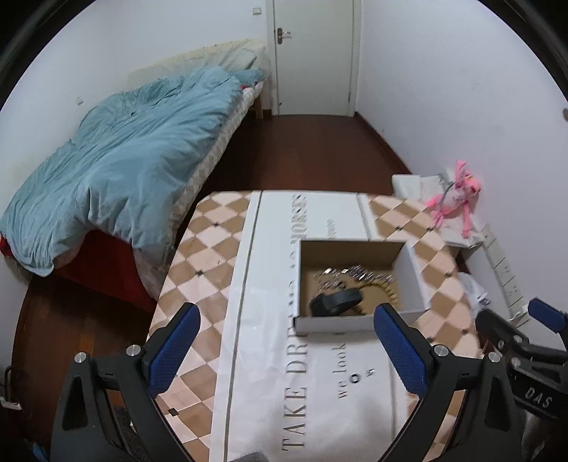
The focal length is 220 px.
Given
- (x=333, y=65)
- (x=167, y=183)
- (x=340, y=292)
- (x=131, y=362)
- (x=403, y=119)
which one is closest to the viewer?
(x=131, y=362)

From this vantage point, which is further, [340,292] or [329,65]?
[329,65]

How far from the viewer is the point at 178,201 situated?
20.06 inches

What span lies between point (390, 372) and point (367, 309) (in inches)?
4.23

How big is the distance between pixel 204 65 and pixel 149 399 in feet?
7.95

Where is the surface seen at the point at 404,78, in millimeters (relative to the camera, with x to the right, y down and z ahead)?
(806, -1102, 994)

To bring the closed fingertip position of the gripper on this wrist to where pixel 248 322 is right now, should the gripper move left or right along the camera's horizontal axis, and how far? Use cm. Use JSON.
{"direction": "left", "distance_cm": 5.4}

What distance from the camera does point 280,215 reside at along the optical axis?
44.9 cm

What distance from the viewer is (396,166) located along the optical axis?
4.672 feet

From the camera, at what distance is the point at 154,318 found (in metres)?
0.30

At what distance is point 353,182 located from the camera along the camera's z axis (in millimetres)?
1291

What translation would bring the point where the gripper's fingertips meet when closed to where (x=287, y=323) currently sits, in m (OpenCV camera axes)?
(0.003, 0.085, 0.175)

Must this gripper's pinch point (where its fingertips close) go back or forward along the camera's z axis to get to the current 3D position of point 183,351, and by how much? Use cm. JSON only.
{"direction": "back", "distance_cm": 4.6}

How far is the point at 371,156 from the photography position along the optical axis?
152.2cm

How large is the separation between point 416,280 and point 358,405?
0.19 meters

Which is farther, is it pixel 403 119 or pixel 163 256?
pixel 403 119

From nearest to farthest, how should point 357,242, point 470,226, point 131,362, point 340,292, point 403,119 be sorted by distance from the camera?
point 131,362
point 340,292
point 357,242
point 470,226
point 403,119

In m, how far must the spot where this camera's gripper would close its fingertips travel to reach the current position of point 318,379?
0.20

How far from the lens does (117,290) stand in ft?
1.70

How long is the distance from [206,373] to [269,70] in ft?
7.77

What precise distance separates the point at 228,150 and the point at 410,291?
5.549 ft

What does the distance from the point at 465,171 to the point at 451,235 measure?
0.966 ft

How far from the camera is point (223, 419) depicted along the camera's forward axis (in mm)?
210

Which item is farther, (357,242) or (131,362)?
(357,242)

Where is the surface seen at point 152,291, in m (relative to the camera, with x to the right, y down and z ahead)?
(-0.333, 0.125, 0.463)

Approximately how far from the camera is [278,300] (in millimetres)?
330

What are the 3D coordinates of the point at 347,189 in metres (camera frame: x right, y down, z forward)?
(0.372, -0.311, 1.243)
